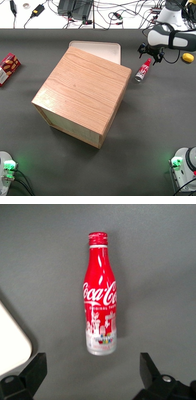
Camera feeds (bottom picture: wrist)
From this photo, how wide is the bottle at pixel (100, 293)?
Approx. 0.050 metres
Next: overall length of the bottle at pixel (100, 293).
Approx. 0.184 metres
